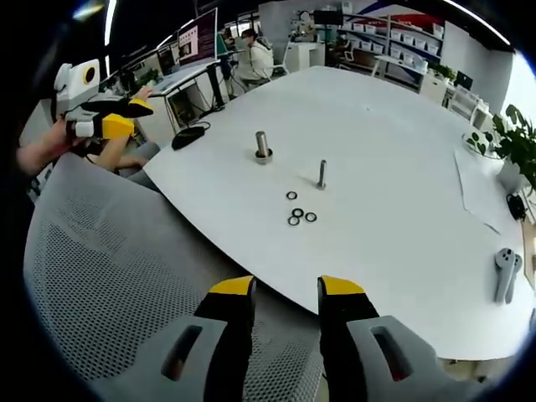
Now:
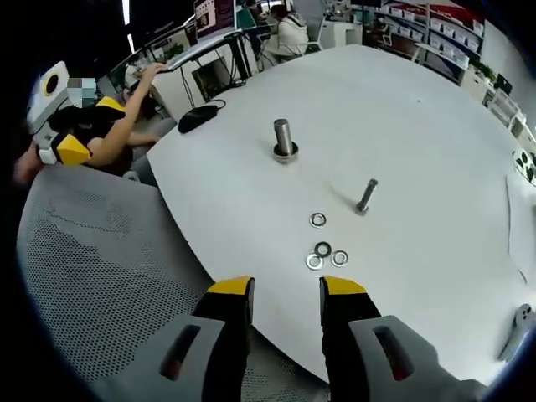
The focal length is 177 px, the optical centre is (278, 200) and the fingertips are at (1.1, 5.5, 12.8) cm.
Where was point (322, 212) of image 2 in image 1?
[294, 190]
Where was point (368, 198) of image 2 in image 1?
[322, 174]
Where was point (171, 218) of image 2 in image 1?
[176, 211]
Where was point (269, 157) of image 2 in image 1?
[250, 160]
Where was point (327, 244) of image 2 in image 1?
[300, 209]
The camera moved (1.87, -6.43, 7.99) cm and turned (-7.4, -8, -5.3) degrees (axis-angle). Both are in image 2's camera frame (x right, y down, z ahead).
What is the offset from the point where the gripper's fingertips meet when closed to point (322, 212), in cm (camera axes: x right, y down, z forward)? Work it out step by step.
In image 1: (294, 190)
Lens distortion: small
With the camera's turn undone = (294, 190) rotated by (7.4, 8, 5.3) degrees = (322, 169)
Shift in y = 169 − 212 = -43 px
Pixels from centre = 169 − 200 = -31 px
Depth = (focal length × move down − pixels from centre × move ahead) / shift = (177 × (-6.43) − (-31) × 7.99) / (-43) = (-1138.11 − (-247.69)) / (-43) = -890.42 / (-43) = 20.7 cm
Right of the camera ≈ 5.3 cm
Down from the camera ≈ 1.4 cm
From the fingertips = (right, down, depth) − fingertips = (5.3, 1.4, 20.7) − (1.1, 5.5, 12.8) = (4.2, -4.1, 7.9) cm
Between the fingers? no
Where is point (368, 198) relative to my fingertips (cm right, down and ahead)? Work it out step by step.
In image 1: (322, 174)
Lens distortion: small
With the camera's turn undone = (322, 174) rotated by (7.4, 8, 5.3) degrees = (355, 154)
Shift in y = 154 − 198 = -44 px
Pixels from centre = 154 − 200 = -46 px
Depth = (focal length × move down − pixels from centre × move ahead) / shift = (177 × (-6.43) − (-46) × 7.99) / (-44) = (-1138.11 − (-367.54)) / (-44) = -770.57 / (-44) = 17.5 cm
Right of the camera ≈ 9.7 cm
Down from the camera ≈ -0.3 cm
From the fingertips = (right, down, depth) − fingertips = (9.7, -0.3, 17.5) − (1.1, 5.5, 12.8) = (8.6, -5.8, 4.7) cm
Between the fingers? no
